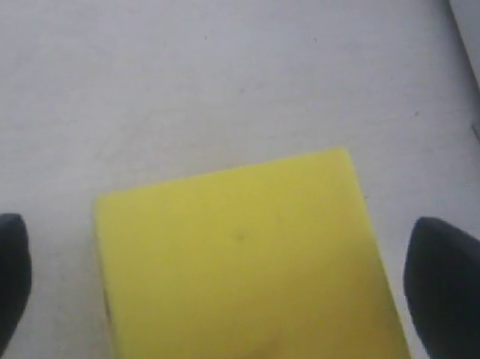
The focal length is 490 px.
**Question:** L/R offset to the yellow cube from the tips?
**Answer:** Right by 5 millimetres

